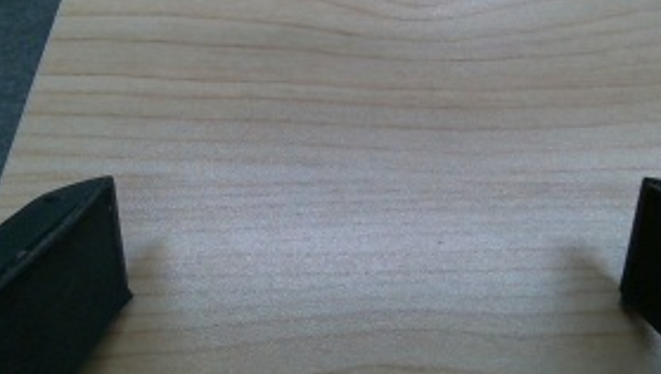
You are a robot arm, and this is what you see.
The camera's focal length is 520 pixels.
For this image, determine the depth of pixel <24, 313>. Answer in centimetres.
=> about 6.2 cm
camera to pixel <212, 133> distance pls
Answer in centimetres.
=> about 11.2 cm
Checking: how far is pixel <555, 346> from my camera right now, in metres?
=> about 0.094 m
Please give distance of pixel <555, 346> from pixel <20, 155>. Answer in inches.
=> about 4.5 in
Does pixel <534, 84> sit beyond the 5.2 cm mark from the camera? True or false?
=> true
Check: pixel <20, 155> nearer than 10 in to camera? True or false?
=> true
